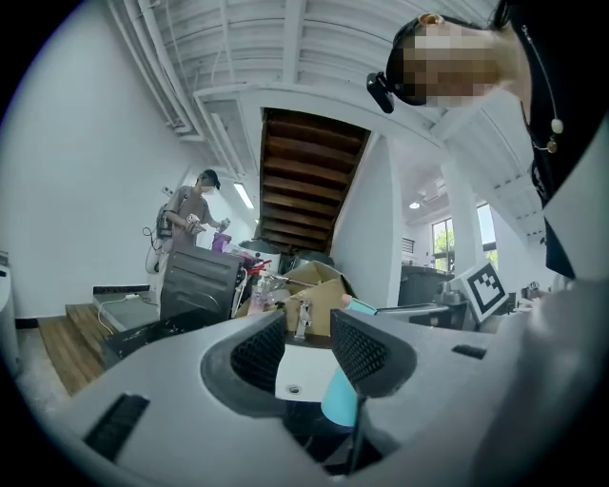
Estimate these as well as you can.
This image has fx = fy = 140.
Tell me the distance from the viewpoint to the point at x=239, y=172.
Approx. 2.36 m.
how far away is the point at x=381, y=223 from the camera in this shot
Approx. 1.18 m.
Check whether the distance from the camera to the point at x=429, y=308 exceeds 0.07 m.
Yes.
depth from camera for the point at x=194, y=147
Approx. 1.73 m.
